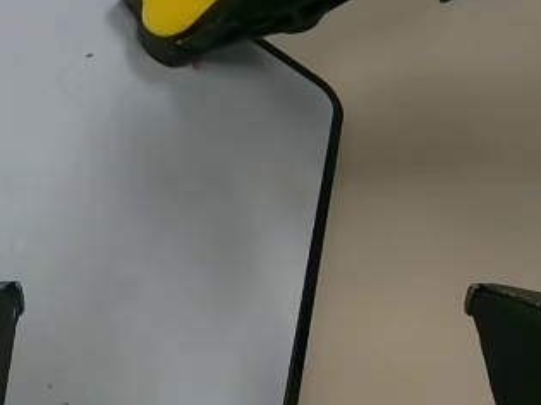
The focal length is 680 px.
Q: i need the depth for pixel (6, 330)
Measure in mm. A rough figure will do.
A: The estimated depth of pixel (6, 330) from the camera is 94 mm.
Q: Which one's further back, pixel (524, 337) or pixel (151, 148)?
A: Seen from the camera, of pixel (524, 337) and pixel (151, 148) the further one is pixel (151, 148).
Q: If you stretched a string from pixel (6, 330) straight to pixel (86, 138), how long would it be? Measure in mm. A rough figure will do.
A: The 3D distance between pixel (6, 330) and pixel (86, 138) comes to 110 mm.
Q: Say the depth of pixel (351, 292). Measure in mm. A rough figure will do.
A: Pixel (351, 292) has a depth from the camera of 224 mm.
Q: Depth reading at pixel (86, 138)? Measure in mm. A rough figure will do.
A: Measured from the camera, pixel (86, 138) is 197 mm away.
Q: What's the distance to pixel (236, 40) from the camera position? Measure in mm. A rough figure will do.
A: Along the camera's viewing axis, pixel (236, 40) is 223 mm out.
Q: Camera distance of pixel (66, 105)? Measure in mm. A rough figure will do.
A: Pixel (66, 105) appears at a camera distance of 199 mm.
